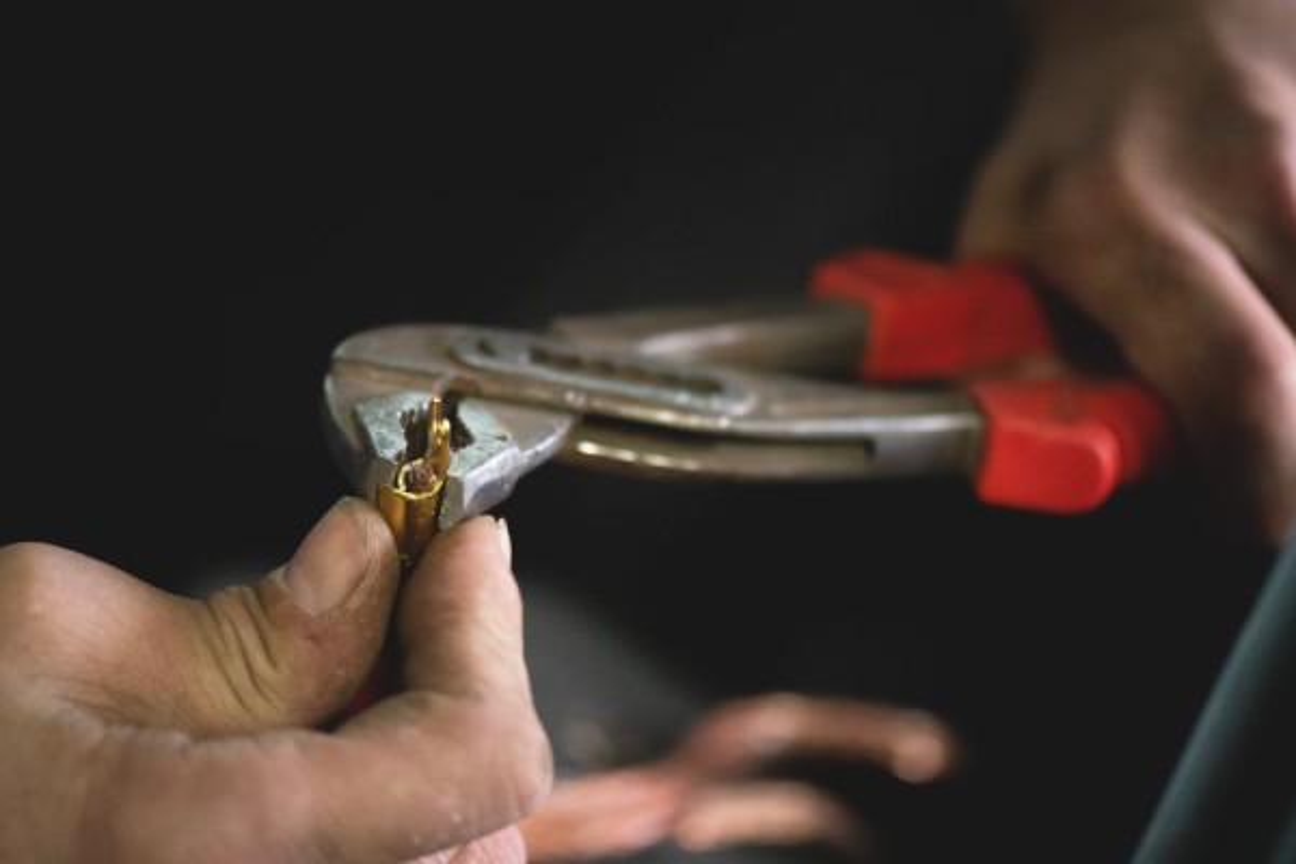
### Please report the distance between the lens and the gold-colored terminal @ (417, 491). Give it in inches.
11.3 inches

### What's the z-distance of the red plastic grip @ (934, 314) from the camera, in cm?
39.2 centimetres

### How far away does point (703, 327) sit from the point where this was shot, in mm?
378 millimetres

